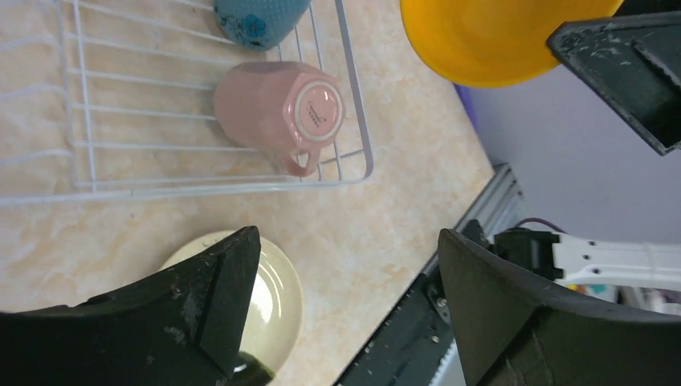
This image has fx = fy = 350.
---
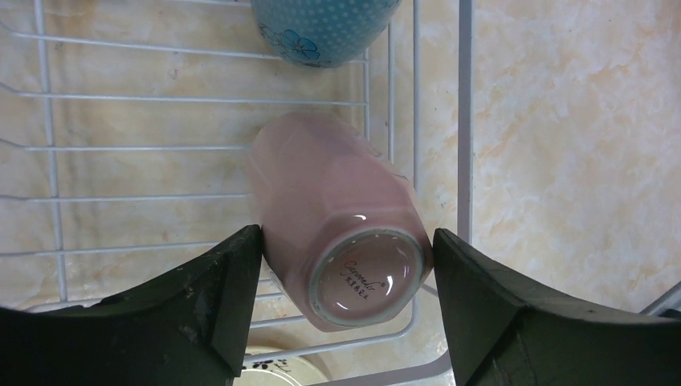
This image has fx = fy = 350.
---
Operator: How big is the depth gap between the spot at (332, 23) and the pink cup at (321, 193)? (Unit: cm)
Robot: Approximately 3.1 cm
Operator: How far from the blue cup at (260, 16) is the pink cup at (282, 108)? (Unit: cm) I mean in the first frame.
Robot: Approximately 13.0 cm
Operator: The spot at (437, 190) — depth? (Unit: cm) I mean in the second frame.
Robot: Approximately 29.3 cm
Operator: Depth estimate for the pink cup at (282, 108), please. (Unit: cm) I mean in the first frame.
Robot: Approximately 25.9 cm
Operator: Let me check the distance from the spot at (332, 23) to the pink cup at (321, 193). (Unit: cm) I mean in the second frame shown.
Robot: Approximately 8.6 cm
